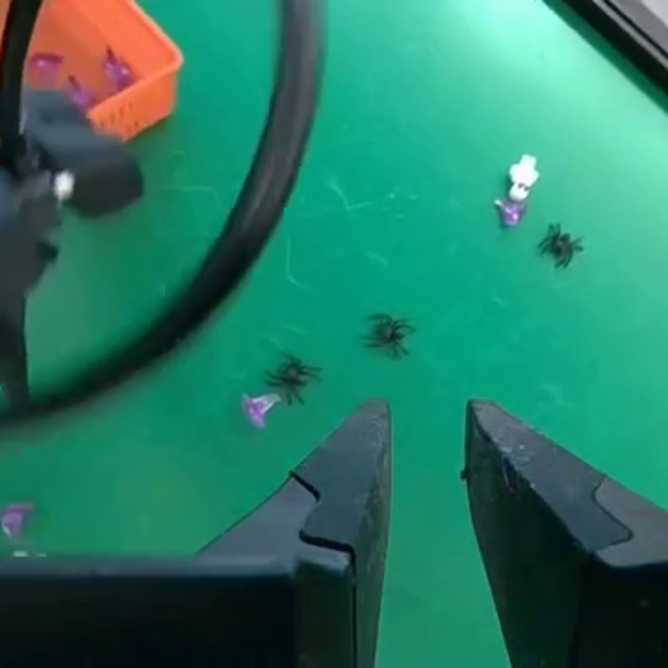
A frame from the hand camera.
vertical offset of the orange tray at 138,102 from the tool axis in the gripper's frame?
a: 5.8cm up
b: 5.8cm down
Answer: a
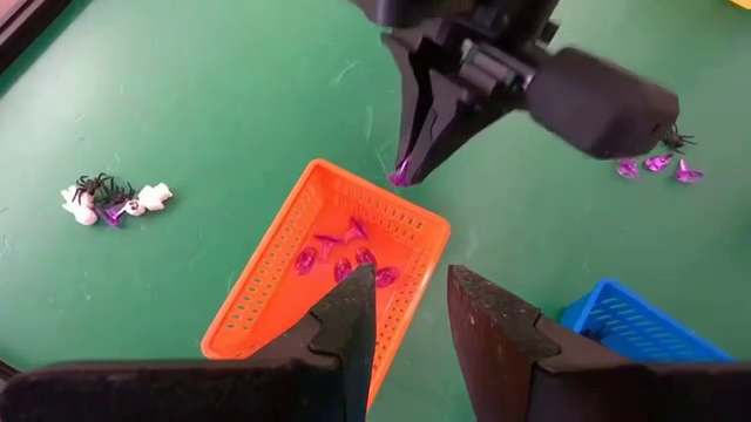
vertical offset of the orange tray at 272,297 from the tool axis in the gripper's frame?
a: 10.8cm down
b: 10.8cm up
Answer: a
